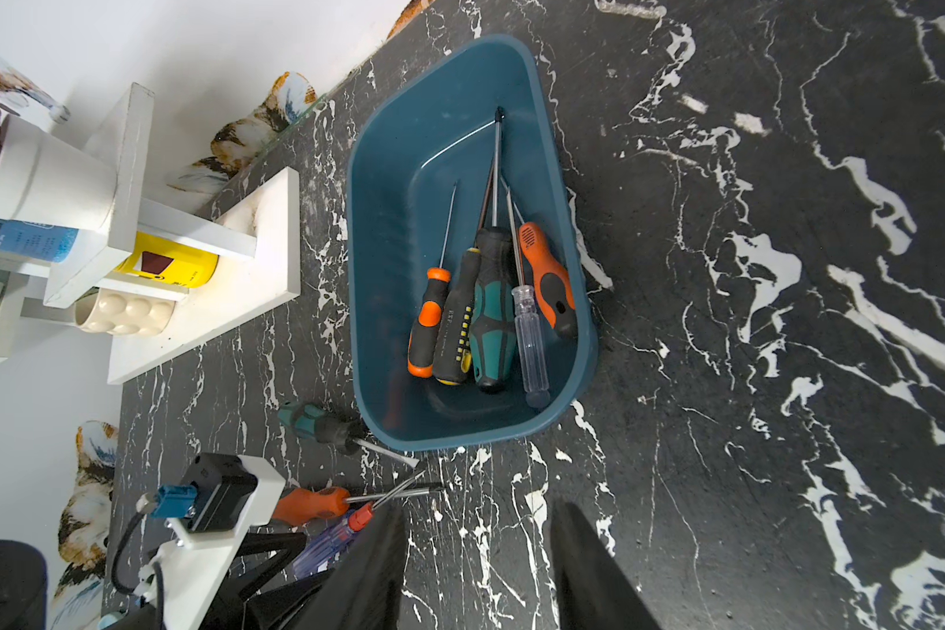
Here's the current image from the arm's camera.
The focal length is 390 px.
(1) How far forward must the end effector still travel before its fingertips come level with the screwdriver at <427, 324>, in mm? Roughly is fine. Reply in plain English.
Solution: Estimated 191 millimetres.
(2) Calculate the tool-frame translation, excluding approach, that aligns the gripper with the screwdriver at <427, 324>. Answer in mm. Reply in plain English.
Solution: It's 40 millimetres left and 57 millimetres down in the gripper's frame.
